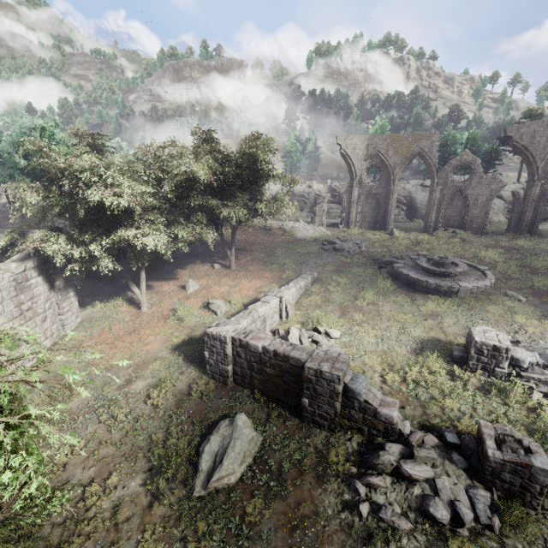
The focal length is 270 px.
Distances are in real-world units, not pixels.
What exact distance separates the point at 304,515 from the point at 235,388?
517cm

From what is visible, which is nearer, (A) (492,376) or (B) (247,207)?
(A) (492,376)

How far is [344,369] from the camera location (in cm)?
929

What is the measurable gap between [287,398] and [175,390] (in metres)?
4.87

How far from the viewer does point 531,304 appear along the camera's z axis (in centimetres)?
1566

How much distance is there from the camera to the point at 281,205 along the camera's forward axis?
20.0m

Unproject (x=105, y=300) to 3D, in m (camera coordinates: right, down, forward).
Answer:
(-11.05, 1.72, 18.00)

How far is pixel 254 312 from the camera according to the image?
1341cm

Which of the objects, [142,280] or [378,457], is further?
[142,280]

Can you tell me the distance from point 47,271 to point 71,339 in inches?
154

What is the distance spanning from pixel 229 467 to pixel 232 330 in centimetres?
475

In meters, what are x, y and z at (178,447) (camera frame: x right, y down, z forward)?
(-3.29, 5.97, 9.43)

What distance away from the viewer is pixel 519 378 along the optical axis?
11.0 m

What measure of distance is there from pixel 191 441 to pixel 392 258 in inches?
728

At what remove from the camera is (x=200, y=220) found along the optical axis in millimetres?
17422

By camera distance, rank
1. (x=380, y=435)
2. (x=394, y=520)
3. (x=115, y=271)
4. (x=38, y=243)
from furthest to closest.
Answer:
(x=115, y=271) > (x=38, y=243) > (x=380, y=435) > (x=394, y=520)

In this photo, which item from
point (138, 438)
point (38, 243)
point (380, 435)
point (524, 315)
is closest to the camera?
point (380, 435)

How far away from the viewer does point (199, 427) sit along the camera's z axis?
1020cm

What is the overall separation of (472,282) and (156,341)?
768 inches

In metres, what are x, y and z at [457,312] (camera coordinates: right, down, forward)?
(10.31, 2.19, 15.38)

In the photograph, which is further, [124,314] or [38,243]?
[124,314]

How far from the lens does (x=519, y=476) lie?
717 centimetres

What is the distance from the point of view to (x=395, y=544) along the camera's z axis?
6660 millimetres
